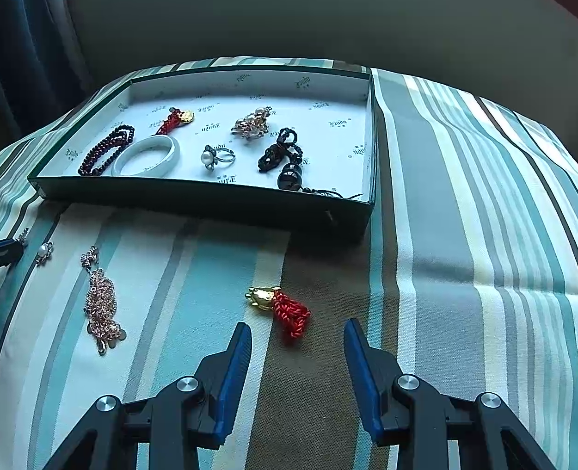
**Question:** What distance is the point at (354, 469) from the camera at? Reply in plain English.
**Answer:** The range from the camera to the point at (354, 469) is 9.8 centimeters.

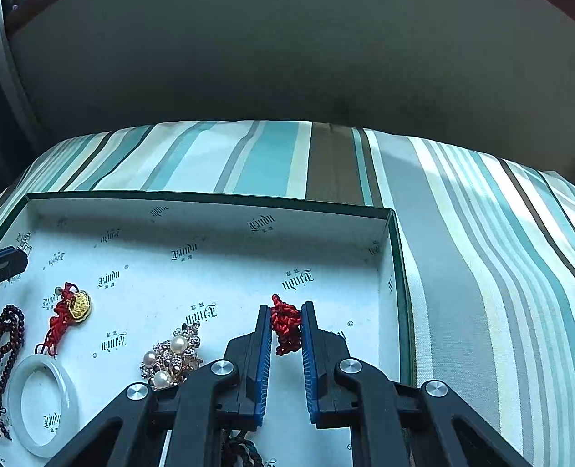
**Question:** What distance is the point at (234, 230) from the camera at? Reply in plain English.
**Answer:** The range from the camera to the point at (234, 230) is 18.1 centimeters.

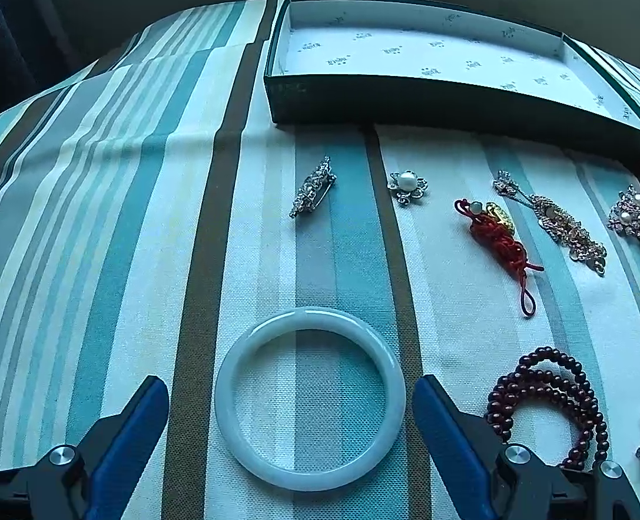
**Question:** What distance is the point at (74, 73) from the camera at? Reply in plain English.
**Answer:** The range from the camera to the point at (74, 73) is 65.6 centimeters.

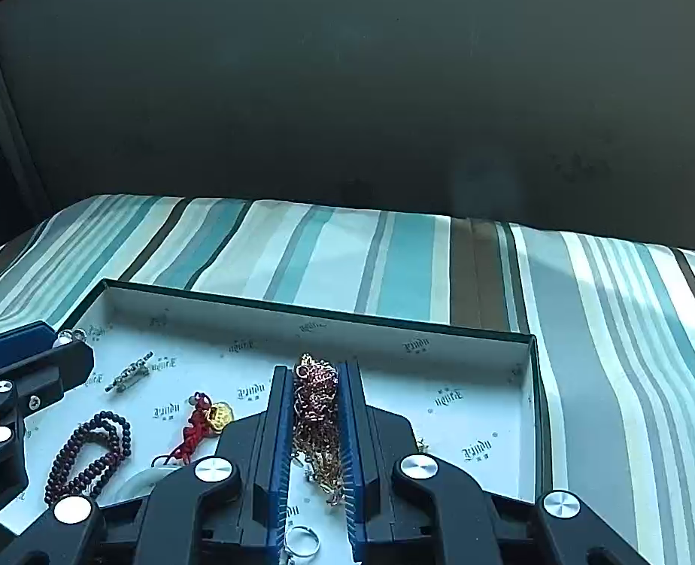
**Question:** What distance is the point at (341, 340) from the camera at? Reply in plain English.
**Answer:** The range from the camera to the point at (341, 340) is 32.2 centimeters.

